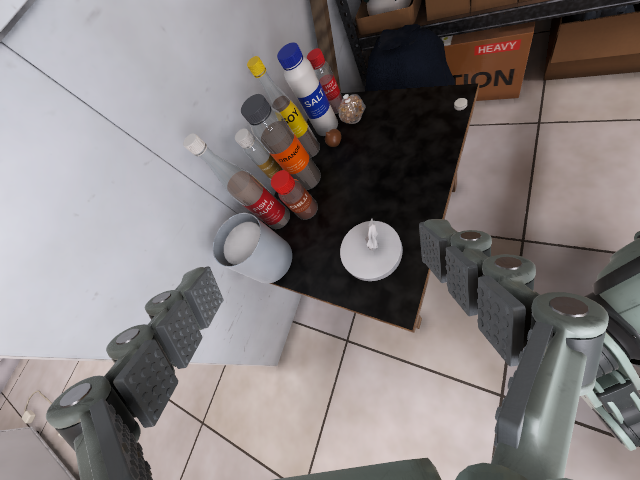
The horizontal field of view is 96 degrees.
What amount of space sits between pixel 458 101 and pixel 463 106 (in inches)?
0.76

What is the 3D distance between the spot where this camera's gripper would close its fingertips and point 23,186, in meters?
0.480

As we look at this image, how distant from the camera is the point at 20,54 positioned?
37.3 cm

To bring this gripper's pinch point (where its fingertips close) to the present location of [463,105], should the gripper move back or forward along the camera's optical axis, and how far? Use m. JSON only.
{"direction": "forward", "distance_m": 0.513}

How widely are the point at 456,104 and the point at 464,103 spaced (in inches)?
0.66

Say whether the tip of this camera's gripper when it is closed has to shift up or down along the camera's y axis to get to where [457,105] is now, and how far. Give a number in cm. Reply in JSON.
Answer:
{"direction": "up", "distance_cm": 32.5}

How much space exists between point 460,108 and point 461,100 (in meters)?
0.019

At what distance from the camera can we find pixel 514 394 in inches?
2.26

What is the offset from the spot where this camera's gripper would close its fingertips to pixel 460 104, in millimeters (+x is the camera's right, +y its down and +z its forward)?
(327, -327, 517)

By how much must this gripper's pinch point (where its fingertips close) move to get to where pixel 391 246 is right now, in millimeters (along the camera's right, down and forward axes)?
(149, 0, 442)

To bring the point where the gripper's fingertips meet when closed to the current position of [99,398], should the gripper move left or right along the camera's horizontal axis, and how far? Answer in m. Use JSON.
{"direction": "left", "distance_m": 0.061}

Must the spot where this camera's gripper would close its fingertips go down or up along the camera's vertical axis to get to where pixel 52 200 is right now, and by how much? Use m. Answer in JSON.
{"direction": "up", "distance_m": 0.071}

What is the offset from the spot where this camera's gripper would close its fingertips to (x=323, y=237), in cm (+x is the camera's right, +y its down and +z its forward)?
(1.0, -2.0, 54.0)

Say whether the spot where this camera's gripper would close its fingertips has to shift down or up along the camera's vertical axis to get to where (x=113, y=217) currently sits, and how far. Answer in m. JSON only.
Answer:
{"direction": "up", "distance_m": 0.052}

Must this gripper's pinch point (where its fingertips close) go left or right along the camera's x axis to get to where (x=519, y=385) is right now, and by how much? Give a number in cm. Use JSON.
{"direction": "right", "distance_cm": 4.3}

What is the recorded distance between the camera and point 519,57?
91.7 cm

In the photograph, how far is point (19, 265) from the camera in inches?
15.85

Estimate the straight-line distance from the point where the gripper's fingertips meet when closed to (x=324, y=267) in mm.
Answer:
510

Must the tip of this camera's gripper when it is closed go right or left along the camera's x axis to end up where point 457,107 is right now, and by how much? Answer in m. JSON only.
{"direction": "right", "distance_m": 0.321}

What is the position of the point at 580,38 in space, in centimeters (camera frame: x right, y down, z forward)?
(78.8, -60.9, 87.1)
